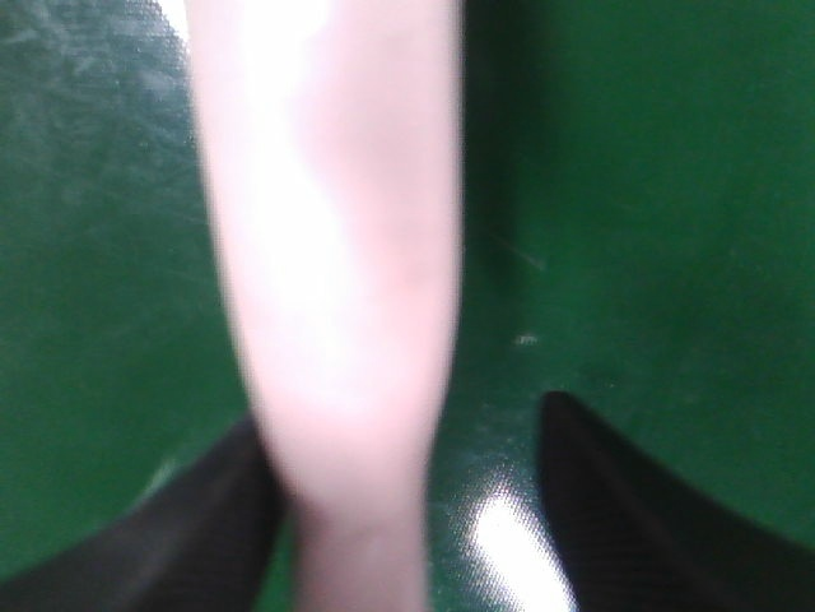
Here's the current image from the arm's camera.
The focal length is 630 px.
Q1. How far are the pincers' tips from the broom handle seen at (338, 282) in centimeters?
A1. 3.9 centimeters

